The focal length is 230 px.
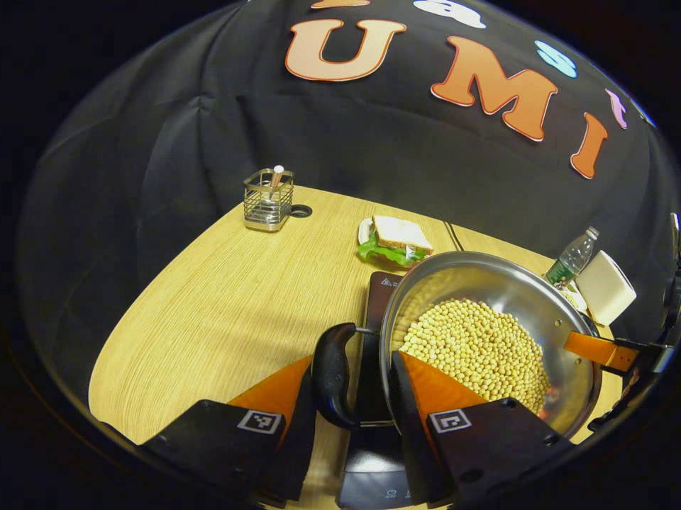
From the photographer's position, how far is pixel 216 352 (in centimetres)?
22.0

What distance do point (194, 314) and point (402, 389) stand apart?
0.287 m

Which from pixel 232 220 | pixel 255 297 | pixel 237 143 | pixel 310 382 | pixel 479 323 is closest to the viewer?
pixel 310 382

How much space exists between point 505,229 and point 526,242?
103mm

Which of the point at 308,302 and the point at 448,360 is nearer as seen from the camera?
the point at 448,360

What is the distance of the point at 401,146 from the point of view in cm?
52.7

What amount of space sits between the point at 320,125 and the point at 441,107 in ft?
1.066

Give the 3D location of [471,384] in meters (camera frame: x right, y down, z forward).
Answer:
(0.114, 0.131, 0.144)

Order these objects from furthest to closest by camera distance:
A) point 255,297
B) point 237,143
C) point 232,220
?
point 237,143
point 232,220
point 255,297

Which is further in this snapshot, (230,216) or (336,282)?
(230,216)

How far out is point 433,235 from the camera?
1.784ft

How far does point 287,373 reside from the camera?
0.107 metres

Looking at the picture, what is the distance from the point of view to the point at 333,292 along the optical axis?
0.337m

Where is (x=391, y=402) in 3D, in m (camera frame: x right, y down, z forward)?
(0.024, 0.084, 0.089)

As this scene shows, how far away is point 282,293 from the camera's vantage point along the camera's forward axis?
0.319m

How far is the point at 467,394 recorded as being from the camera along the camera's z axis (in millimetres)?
72

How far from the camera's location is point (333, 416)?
84 millimetres

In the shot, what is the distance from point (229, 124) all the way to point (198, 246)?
1.606ft

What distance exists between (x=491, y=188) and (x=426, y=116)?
28.6 cm

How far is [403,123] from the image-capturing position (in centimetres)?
47.9

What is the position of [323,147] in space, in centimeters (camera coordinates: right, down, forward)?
(-5.1, -34.0, 56.7)

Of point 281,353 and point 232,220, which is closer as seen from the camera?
point 281,353

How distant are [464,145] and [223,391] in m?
0.729
